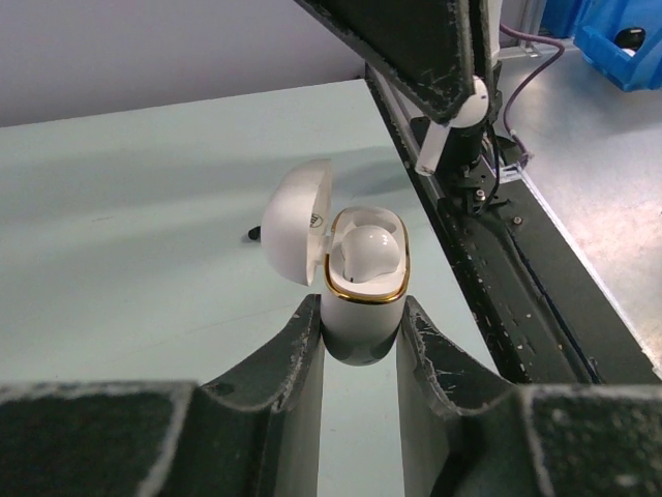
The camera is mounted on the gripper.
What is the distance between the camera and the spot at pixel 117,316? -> 477 mm.
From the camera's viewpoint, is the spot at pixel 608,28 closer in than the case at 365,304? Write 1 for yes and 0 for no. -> 0
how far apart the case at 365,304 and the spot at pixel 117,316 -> 436 mm.
